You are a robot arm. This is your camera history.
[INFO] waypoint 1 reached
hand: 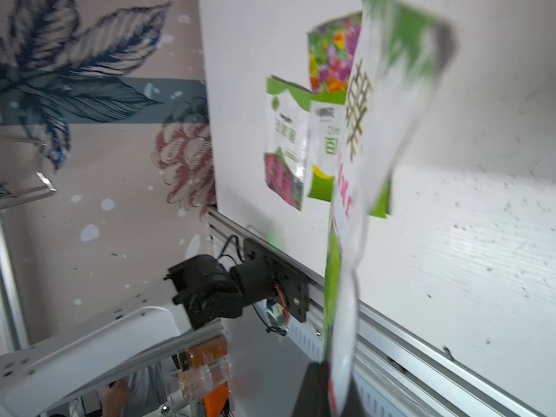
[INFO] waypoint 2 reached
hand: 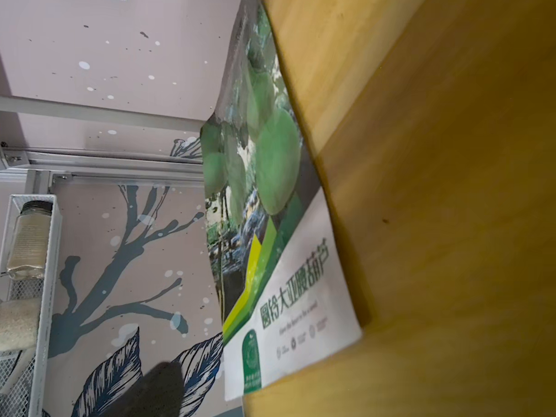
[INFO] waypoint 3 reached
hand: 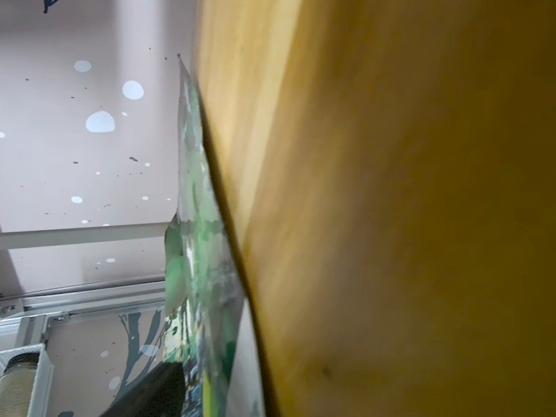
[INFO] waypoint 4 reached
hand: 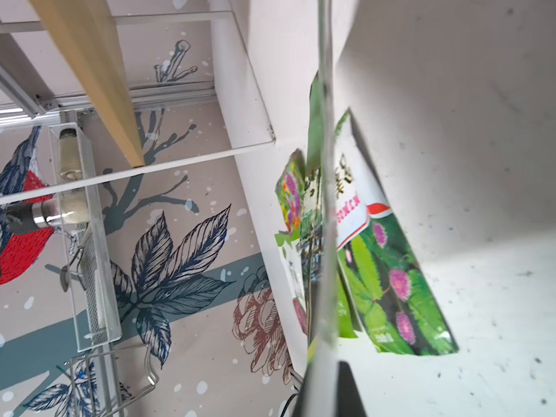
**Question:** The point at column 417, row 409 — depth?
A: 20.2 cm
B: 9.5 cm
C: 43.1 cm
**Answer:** A

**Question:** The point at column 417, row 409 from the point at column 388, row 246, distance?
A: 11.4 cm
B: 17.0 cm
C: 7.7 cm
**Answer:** A

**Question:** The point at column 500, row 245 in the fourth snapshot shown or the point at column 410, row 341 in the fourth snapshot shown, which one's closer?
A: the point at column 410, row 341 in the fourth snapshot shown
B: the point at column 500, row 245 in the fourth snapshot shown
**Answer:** B

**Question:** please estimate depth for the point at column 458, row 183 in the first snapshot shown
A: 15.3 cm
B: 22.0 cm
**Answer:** B

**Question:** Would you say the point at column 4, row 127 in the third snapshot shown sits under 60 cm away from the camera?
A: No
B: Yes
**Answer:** B

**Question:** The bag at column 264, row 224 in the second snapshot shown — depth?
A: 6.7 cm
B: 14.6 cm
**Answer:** B

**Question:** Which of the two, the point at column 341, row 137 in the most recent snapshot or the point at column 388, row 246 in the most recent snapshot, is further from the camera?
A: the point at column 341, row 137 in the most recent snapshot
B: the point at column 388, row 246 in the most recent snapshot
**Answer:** A

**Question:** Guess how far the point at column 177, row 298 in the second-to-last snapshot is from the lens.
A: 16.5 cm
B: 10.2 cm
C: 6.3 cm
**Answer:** A

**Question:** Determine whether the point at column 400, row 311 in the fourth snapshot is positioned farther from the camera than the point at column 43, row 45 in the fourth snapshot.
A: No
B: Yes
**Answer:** A

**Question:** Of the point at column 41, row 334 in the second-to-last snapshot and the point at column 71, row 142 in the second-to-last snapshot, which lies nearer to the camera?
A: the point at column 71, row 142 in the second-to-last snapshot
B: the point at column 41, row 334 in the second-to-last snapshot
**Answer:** A

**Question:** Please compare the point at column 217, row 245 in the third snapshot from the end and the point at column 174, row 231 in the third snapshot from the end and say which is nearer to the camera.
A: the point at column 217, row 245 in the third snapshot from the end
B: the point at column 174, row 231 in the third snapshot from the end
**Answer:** A

